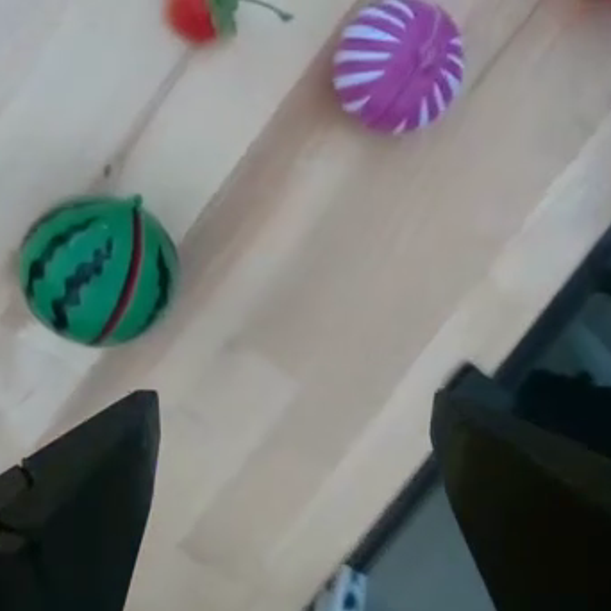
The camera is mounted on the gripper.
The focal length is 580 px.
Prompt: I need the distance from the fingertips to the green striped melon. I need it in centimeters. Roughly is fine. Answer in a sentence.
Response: The green striped melon is 13 centimetres away.

